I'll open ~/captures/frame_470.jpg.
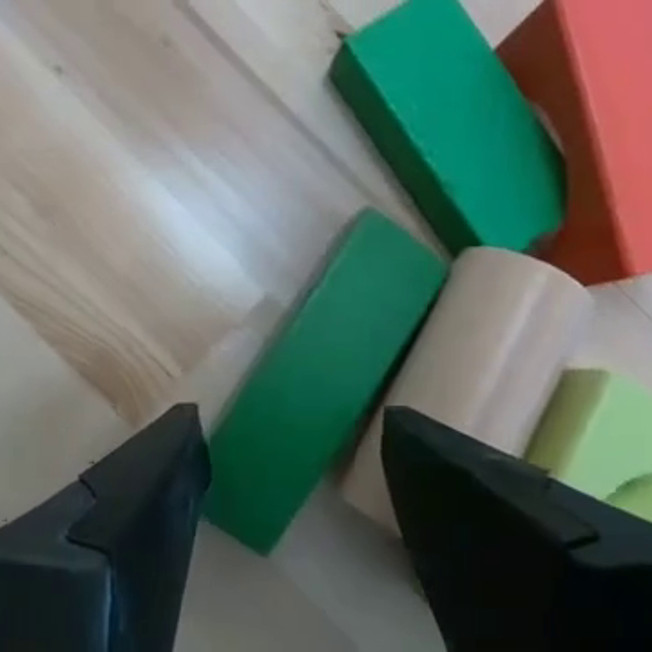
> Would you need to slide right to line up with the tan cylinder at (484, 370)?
Yes
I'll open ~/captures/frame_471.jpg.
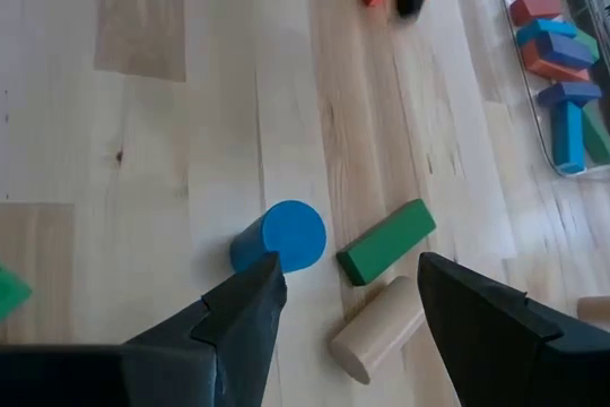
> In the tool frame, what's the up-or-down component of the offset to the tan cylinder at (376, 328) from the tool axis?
Go 7.9 cm down.
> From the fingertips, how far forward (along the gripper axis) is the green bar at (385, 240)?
About 11.5 cm.
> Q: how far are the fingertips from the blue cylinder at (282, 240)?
The blue cylinder at (282, 240) is 5.0 cm away.
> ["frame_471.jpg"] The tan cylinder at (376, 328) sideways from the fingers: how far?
It's 1.8 cm right.
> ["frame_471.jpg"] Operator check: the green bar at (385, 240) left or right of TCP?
Right, I think.
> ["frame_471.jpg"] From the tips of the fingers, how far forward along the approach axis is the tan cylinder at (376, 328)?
Around 7.0 cm forward.
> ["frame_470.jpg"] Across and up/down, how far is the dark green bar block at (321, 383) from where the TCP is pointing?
Shift 0.3 cm right and 0.3 cm up.
